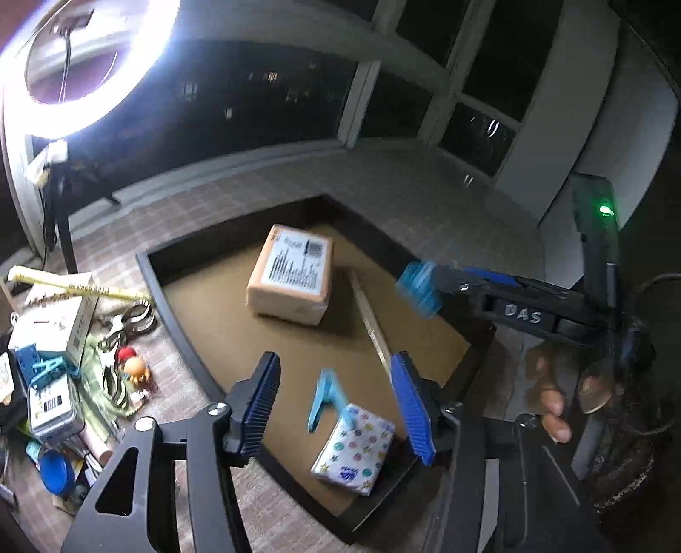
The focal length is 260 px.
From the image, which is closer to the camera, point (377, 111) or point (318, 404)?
point (318, 404)

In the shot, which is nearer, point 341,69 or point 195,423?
point 195,423

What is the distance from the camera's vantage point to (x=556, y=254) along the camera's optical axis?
2.097 ft

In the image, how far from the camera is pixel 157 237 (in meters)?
0.337

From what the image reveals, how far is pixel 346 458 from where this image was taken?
186mm

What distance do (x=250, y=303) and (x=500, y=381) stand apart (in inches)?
14.17

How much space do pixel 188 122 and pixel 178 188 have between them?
14.3cm

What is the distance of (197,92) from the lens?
35.1 cm

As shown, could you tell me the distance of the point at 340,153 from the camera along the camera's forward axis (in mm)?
749

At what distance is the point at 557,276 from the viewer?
21.58 inches

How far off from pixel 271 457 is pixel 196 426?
4.93 inches

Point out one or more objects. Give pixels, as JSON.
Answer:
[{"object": "black-rimmed brown tray", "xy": [153, 272]}]

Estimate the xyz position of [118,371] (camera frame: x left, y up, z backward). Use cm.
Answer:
(21.8, -8.4, -18.4)

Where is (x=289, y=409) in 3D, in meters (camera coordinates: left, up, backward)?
(0.044, -0.116, -0.230)

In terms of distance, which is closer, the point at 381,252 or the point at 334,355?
the point at 334,355

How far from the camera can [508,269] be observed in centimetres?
54.4

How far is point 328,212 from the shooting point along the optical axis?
437 millimetres

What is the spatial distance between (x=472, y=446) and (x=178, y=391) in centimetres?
25.6
